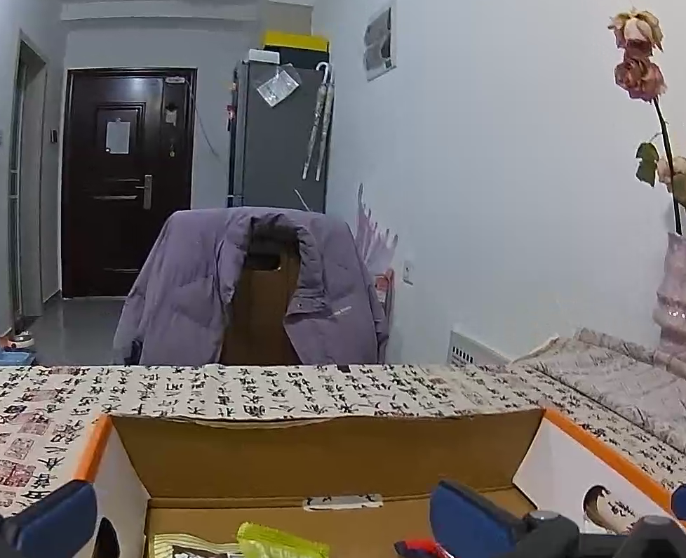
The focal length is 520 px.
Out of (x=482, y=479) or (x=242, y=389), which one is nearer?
(x=482, y=479)

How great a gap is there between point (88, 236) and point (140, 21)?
79.18 inches

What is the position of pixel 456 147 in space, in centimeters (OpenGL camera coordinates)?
(38.1, 43.9, -168.7)

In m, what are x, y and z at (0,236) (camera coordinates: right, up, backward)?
(-2.068, 0.333, -2.723)

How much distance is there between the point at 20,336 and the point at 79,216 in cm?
173.3

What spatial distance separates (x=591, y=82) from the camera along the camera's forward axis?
1.073 m

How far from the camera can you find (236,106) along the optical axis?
2.960m

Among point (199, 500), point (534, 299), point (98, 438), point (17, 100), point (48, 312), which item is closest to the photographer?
point (98, 438)

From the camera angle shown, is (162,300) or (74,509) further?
(162,300)

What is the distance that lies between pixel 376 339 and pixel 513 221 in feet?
1.695

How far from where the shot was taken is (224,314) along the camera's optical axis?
113.1 cm

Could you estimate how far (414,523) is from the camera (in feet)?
1.080

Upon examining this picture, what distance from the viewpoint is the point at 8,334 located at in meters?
2.685

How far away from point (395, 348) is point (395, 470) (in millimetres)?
1759

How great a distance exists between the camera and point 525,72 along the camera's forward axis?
4.307 ft

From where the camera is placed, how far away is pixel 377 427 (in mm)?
343

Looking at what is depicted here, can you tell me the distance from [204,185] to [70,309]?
161.4 cm

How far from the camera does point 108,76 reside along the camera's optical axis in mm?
4091

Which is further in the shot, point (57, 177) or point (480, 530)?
point (57, 177)

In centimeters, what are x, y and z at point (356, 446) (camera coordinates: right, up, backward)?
(1.1, -11.2, -34.2)

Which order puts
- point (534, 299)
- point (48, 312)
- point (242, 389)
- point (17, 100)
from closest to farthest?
1. point (242, 389)
2. point (534, 299)
3. point (17, 100)
4. point (48, 312)

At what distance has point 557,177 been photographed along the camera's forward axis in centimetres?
121.3

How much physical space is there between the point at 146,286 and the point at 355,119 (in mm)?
1818
